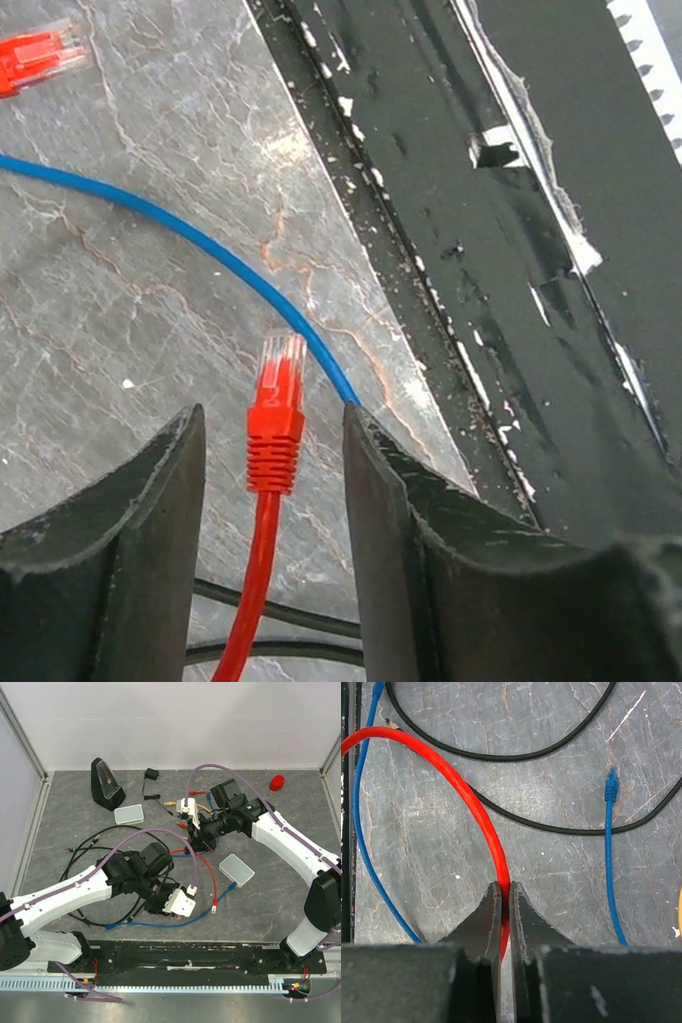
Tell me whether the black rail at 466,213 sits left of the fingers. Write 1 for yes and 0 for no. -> 0
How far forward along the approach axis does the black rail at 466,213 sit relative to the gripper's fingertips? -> 130 millimeters
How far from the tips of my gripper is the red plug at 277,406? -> 4 millimeters
